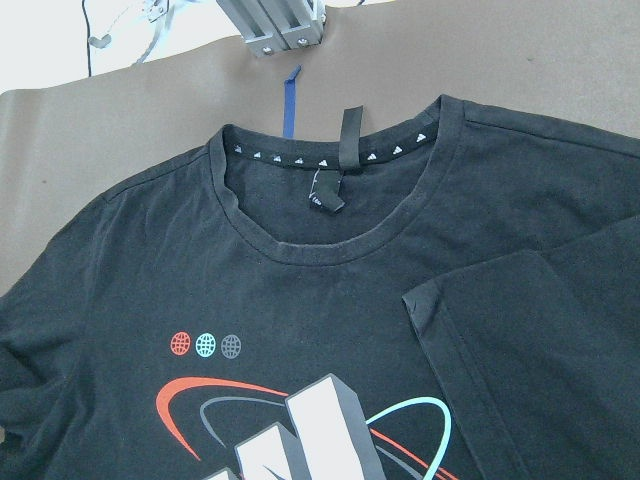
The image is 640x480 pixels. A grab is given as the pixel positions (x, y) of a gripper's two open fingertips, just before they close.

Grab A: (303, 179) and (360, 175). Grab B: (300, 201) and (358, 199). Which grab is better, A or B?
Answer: B

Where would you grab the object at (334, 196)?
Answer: [[311, 215], [341, 179]]

